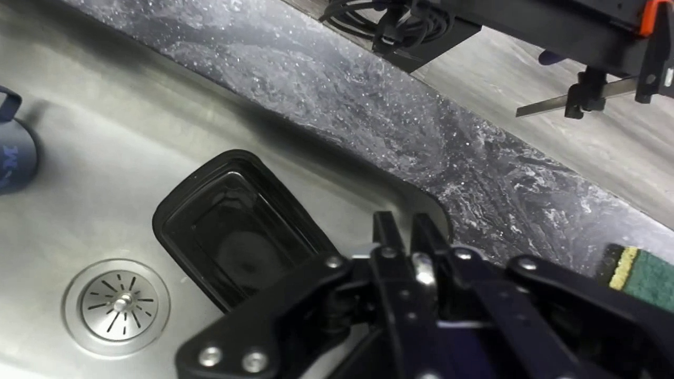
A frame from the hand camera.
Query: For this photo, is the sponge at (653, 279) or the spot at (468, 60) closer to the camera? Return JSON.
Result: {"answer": "sponge at (653, 279)"}
